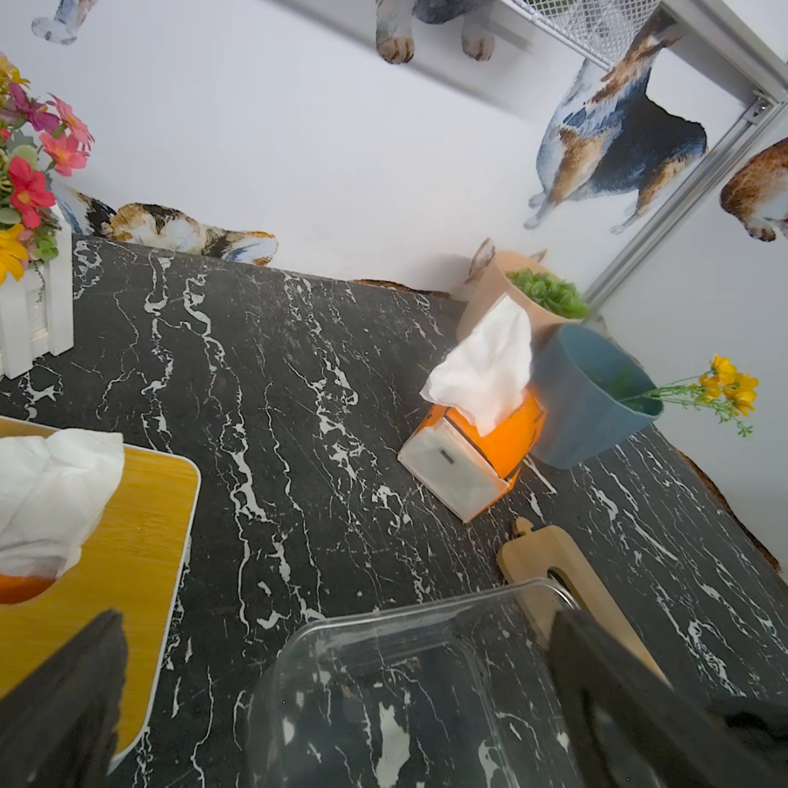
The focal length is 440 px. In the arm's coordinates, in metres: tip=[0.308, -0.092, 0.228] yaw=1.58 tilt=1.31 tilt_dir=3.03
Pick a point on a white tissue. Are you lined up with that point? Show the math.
White tissue: pixel (479, 381)
Where the gripper would land if lowered vertically: (181, 782)
Gap right in the image ≈ 0.200 m
Gap up in the image ≈ 0.287 m
Image right, in the arm's axes = (cos(yaw), sin(yaw)) = (cos(1.58), sin(1.58)) = (-0.009, 1.000)
Image up, in the arm's axes = (-sin(yaw), cos(yaw)) = (-1.000, -0.009)
Move = gap right · image right + gap up · image up = 0.200 · (-0.009, 1.000) + 0.287 · (-1.000, -0.009) = (-0.289, 0.197) m
Target = tip + move = (0.308, -0.092) + (-0.289, 0.197) = (0.019, 0.105) m
Distance to move = √((-0.289)² + 0.197²) = 0.350 m
Lined up (within 0.02 m)? 0.350 ≥ 0.02, so no
